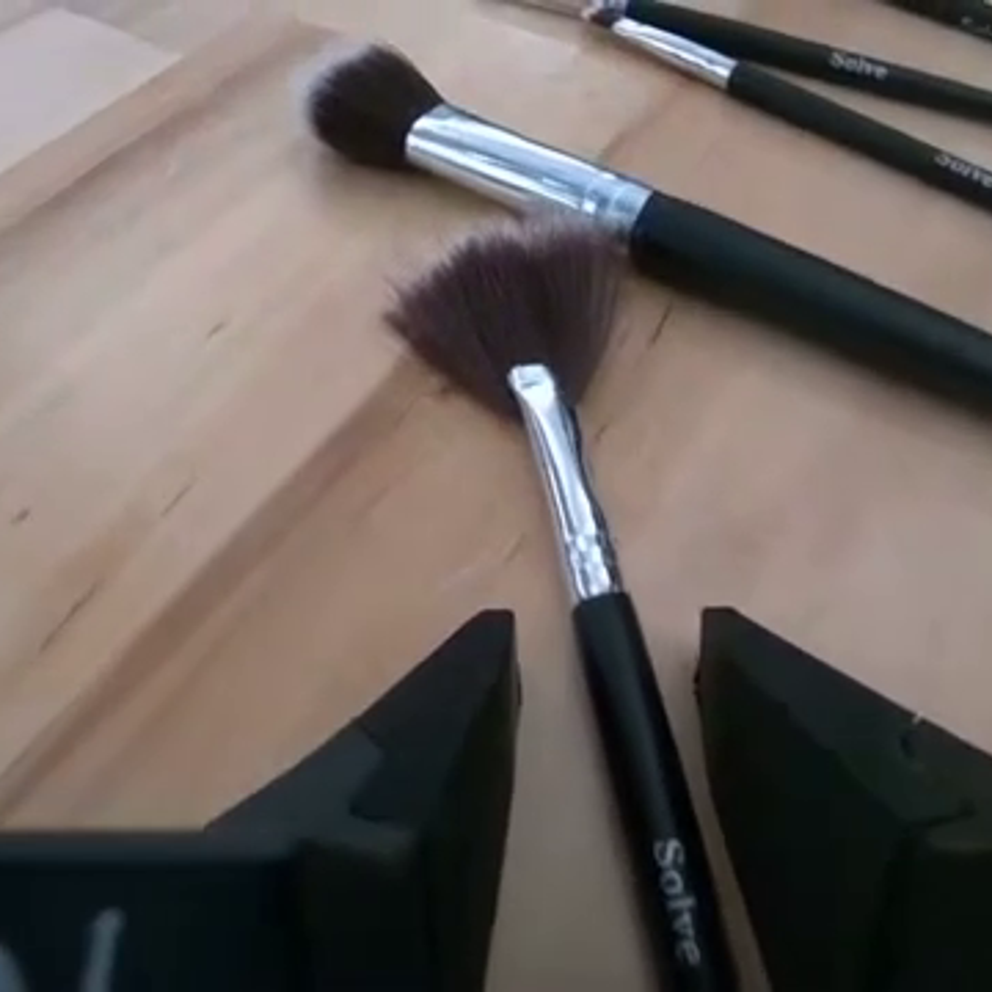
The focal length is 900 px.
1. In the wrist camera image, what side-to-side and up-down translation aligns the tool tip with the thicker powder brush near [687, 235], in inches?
0.5 to the right, 1.9 up
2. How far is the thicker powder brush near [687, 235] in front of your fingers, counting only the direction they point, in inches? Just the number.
1.7
